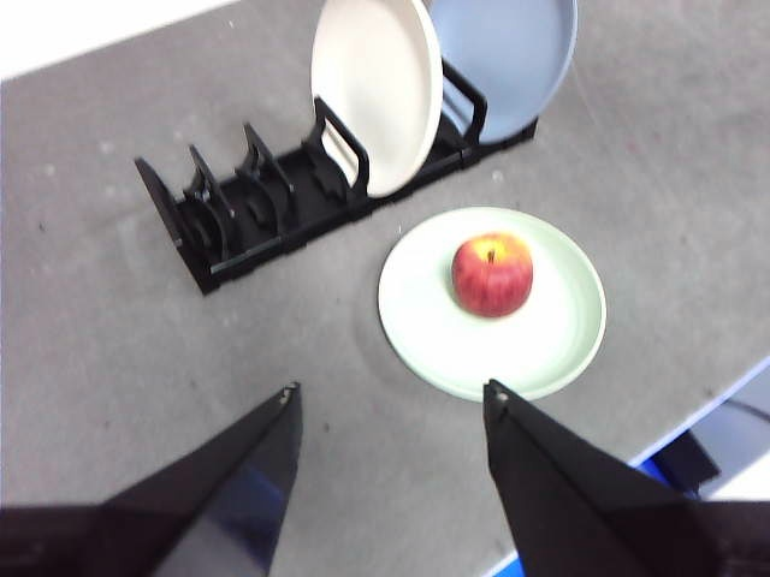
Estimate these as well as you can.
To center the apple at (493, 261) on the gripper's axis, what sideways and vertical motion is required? right by 8.6 centimetres, down by 7.0 centimetres
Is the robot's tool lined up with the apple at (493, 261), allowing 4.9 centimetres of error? no
